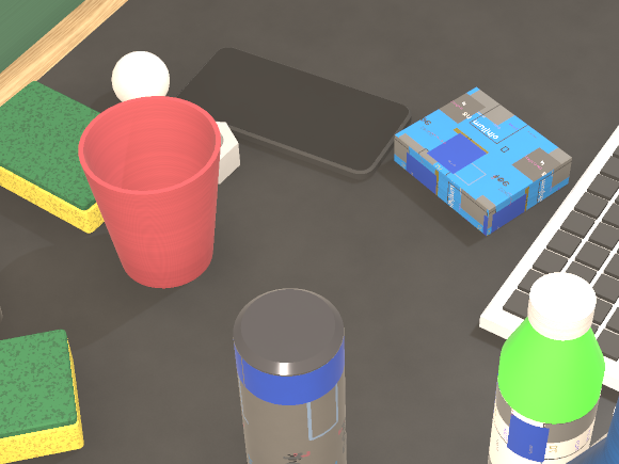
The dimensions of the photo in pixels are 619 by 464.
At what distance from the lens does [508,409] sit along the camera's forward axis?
26.47 inches

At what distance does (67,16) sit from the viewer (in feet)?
7.766

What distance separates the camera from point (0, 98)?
2.228 m

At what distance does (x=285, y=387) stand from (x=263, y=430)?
43 millimetres

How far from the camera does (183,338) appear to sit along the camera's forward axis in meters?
0.825

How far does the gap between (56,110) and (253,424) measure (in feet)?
1.081

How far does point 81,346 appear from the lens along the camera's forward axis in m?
0.824

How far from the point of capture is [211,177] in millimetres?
799

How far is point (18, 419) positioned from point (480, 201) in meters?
0.310

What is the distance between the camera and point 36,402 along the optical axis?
0.759 meters

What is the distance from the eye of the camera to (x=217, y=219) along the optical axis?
891 mm

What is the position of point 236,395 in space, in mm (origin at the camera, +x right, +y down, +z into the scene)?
(-42, 94, 796)

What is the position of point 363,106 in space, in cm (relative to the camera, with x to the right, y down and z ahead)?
(3.7, -8.6, 94.8)

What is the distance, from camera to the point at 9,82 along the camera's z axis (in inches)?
88.75

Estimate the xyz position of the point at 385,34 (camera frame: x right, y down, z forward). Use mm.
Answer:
(56, -144, 1012)
